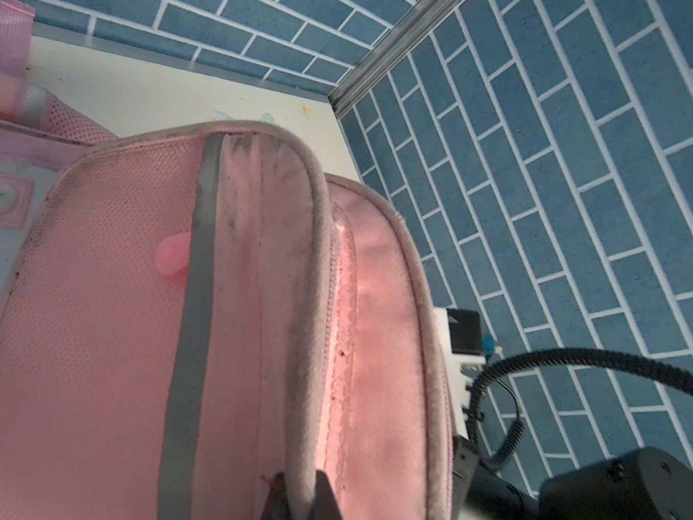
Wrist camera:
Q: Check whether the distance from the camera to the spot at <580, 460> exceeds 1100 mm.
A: No.
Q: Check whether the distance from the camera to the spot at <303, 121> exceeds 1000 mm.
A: No.
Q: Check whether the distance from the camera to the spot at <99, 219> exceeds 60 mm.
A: Yes.
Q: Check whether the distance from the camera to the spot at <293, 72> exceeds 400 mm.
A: Yes.
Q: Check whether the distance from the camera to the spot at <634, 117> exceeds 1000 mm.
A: No.
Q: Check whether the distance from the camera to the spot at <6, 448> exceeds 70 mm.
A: Yes.
